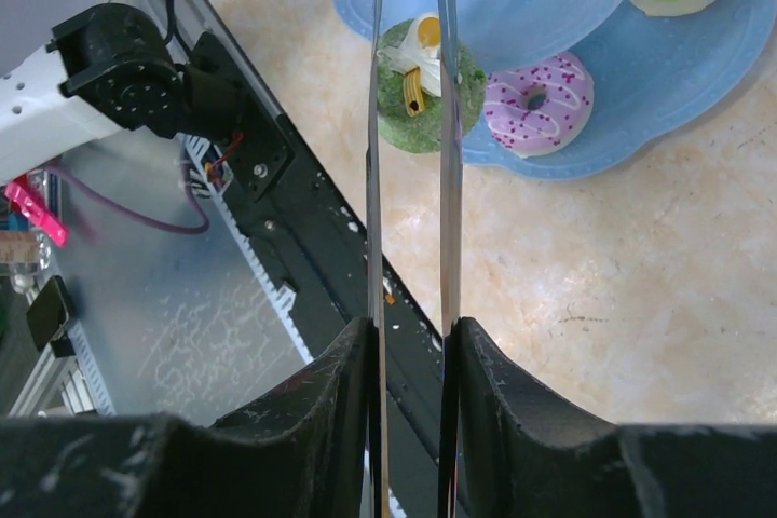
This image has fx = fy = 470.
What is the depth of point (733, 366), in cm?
26.6
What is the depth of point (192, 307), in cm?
52.2
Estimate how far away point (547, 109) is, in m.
0.279
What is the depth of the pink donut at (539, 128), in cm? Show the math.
True size ~ 6.4 cm
Edges: (488, 123), (593, 91)
Apparent size = sqrt((593 - 488)**2 + (123 - 91)**2) = 110 px
Distance from the camera = focal length * true size / apparent size = 470 * 6.4 / 110 = 27.3 cm
